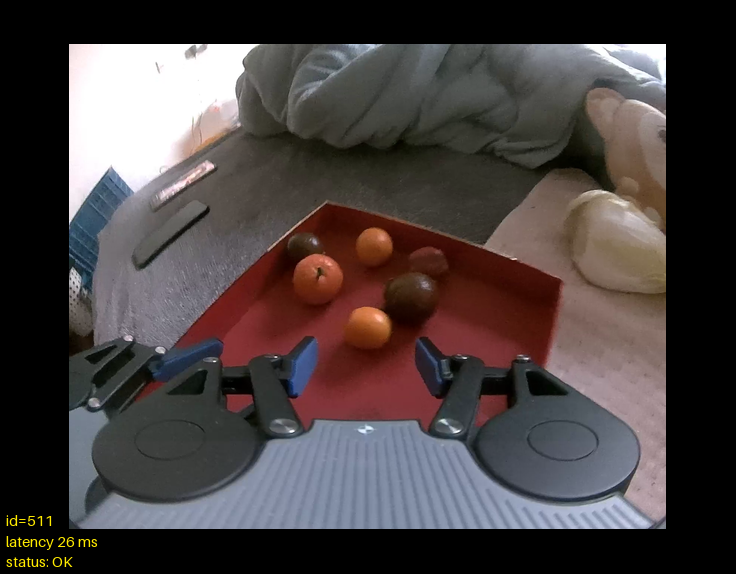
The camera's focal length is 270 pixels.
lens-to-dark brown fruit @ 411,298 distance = 19.3 centimetres
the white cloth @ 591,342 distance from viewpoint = 16.8 centimetres
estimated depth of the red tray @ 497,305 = 20.5 centimetres
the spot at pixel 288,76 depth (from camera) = 35.4 centimetres
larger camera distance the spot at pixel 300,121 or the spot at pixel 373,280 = The spot at pixel 300,121
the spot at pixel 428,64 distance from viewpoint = 28.3 centimetres
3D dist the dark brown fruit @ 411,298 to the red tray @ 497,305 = 7.4 centimetres
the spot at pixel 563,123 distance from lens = 26.0 centimetres
